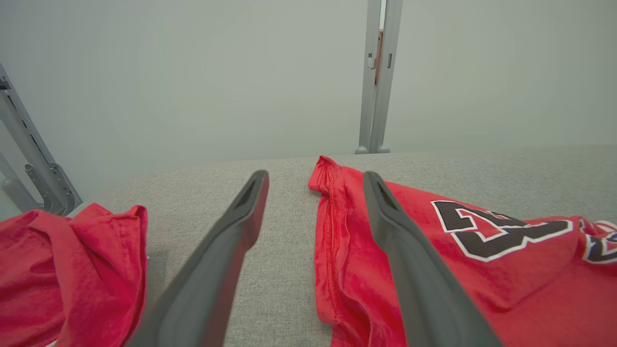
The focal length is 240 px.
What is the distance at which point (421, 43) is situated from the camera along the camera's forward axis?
0.579 m

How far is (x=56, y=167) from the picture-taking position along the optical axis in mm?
716

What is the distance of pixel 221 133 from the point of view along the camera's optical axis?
2.236ft

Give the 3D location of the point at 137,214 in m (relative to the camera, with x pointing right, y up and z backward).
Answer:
(-0.147, -0.041, -0.198)

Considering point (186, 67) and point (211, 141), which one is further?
point (211, 141)

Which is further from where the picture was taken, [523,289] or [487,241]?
[487,241]

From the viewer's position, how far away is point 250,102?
2.099ft

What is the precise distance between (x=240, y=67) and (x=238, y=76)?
0.024m

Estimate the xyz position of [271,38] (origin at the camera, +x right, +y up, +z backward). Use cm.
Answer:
(-9.0, 31.0, -56.4)

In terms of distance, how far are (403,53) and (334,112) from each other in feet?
0.742

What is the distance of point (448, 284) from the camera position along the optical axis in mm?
60

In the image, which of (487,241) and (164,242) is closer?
(487,241)

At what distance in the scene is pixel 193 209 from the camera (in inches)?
11.38

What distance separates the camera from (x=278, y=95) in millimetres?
633

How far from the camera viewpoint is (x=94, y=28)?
533mm

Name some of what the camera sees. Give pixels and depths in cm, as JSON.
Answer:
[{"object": "pale wall", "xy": [193, 72], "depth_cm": 59.6}, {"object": "metal post", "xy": [376, 72], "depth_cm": 61.5}]

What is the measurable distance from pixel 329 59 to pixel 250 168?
1.237 ft

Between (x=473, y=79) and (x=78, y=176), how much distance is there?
123.4cm
